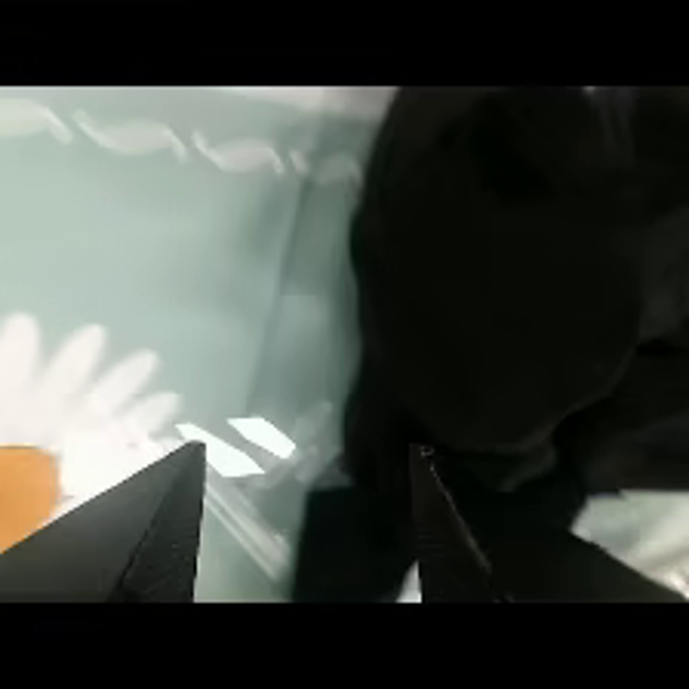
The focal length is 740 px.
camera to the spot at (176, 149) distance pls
Approximately 0.219m.
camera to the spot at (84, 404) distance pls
Approximately 0.229m.
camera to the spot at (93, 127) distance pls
Approximately 0.203m.
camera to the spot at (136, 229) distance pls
Approximately 0.220m.
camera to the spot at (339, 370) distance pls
Approximately 0.293m.
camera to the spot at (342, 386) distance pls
Approximately 0.298m.
